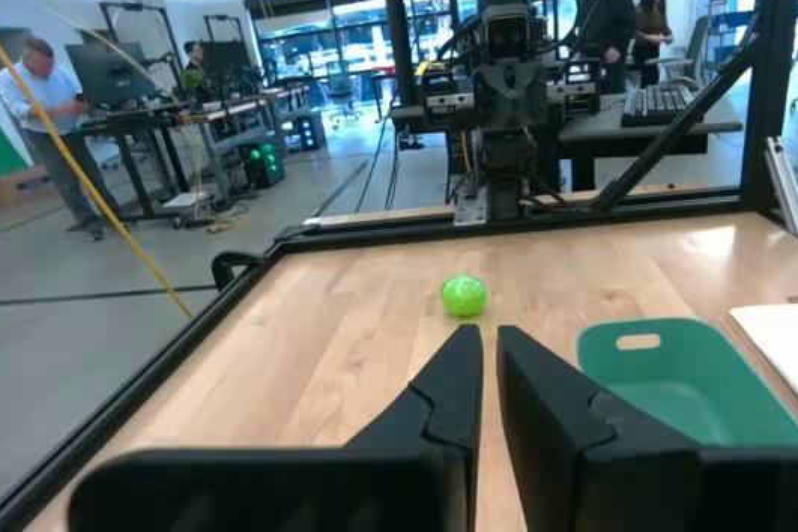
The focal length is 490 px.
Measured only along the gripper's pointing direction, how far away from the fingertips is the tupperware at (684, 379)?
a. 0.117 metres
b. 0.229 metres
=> b.
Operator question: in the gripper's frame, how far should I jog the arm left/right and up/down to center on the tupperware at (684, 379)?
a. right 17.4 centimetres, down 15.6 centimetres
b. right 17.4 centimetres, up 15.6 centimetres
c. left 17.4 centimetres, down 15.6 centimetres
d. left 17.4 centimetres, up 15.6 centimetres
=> a.
